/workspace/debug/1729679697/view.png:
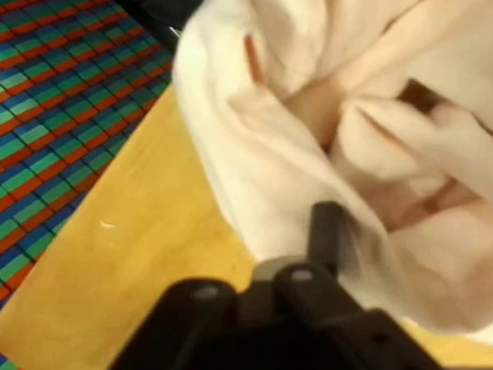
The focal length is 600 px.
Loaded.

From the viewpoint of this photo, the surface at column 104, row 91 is 38.6 inches away.
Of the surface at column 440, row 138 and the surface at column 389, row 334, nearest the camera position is the surface at column 389, row 334.
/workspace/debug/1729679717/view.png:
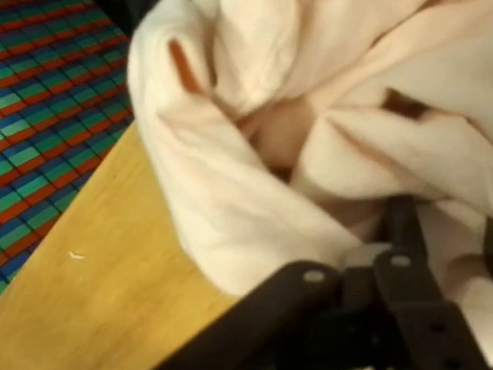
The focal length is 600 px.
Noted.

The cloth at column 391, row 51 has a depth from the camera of 6.1 inches.
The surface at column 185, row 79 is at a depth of 6.0 inches.
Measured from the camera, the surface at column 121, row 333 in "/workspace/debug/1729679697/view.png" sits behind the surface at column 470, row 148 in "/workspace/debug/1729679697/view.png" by 8.5 inches.
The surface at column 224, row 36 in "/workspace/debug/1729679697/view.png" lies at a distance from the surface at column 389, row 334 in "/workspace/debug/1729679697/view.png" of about 3.7 inches.
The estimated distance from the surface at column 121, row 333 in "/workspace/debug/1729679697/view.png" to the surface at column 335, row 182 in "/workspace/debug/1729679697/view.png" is 10.0 inches.
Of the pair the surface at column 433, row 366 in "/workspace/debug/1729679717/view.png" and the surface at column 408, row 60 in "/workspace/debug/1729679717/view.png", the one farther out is the surface at column 408, row 60 in "/workspace/debug/1729679717/view.png".
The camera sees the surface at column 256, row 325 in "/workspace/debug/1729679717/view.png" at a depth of 4.2 inches.
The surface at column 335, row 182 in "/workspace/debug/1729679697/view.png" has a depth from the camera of 6.2 inches.
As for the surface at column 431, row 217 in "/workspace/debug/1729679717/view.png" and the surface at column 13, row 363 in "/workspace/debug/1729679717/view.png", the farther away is the surface at column 13, row 363 in "/workspace/debug/1729679717/view.png".
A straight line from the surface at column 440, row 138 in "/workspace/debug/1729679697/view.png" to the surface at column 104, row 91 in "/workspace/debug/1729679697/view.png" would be 34.5 inches long.
